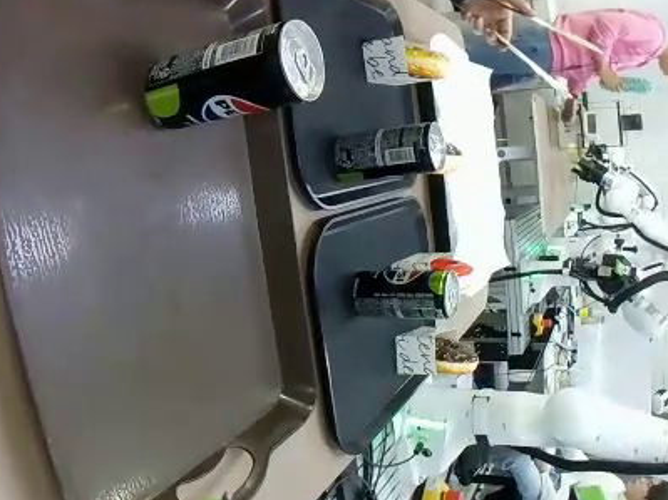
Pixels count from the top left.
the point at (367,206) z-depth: 28.5 inches
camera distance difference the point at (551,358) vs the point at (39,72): 106.8 inches
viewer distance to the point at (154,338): 15.8 inches
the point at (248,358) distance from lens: 19.4 inches
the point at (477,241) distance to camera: 41.2 inches
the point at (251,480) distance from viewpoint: 17.3 inches
